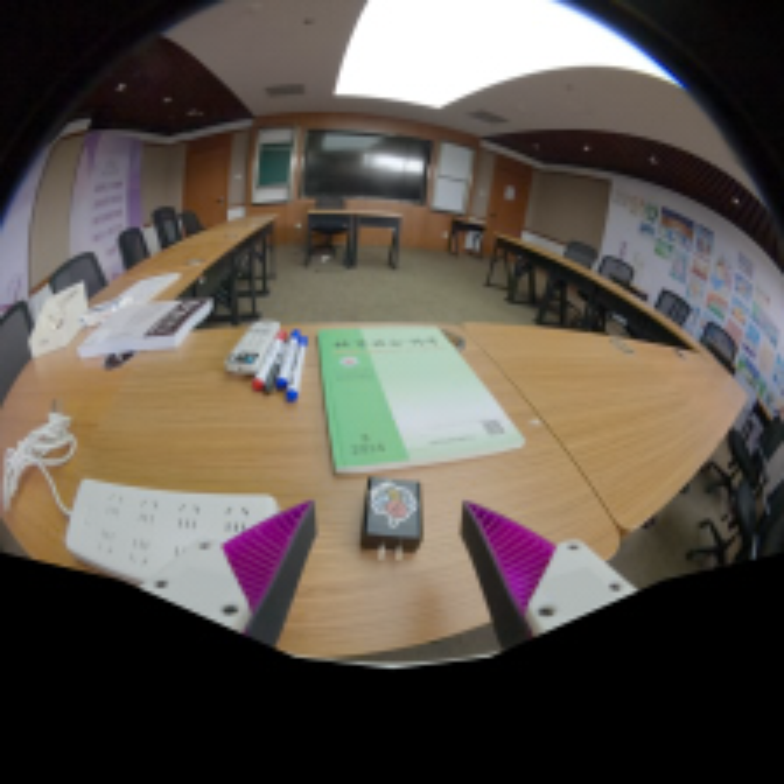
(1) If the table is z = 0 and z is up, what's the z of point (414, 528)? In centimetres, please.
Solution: 3.0
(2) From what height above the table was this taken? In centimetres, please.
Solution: 22.7
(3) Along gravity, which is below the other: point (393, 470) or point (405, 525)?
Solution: point (393, 470)
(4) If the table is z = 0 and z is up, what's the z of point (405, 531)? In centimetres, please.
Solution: 3.0
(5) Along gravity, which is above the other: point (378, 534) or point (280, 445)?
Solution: point (378, 534)
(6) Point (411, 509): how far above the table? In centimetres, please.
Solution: 3.2
